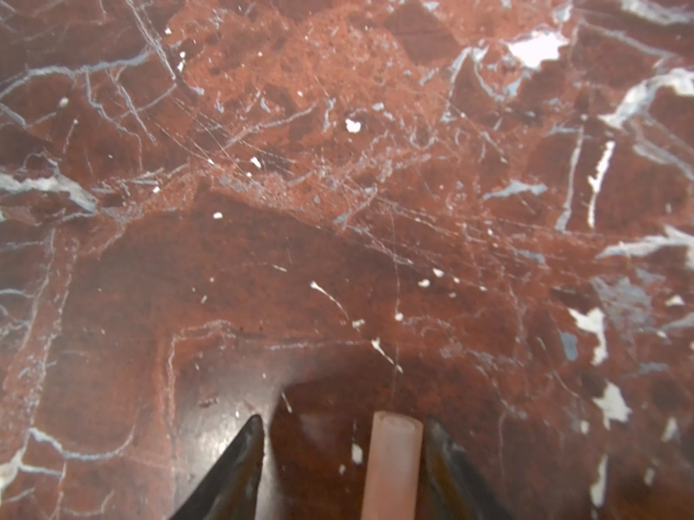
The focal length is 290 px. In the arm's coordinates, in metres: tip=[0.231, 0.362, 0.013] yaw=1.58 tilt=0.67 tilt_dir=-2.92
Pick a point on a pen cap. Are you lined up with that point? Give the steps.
Pen cap: pixel (393, 464)
Spot straight below the gripper: (338, 422)
Offset right in the image ≈ 0.019 m
Offset up in the image ≈ -0.010 m
Image right, in the arm's axes = (cos(yaw), sin(yaw)) = (cos(1.58), sin(1.58)) = (-0.009, 1.000)
Image up, in the arm's axes = (-sin(yaw), cos(yaw)) = (-1.000, -0.009)
Move = offset right × image right + offset up × image up = 0.019 × (-0.009, 1.000) + (-0.010) × (-1.000, -0.009) = (0.010, 0.019) m
New position = tip + move = (0.231, 0.362) + (0.010, 0.019) = (0.241, 0.381) m
Distance to move = √(0.010² + 0.019²) = 0.021 m
Lined up (within 0.02 m)? 0.021 ≥ 0.02, so no
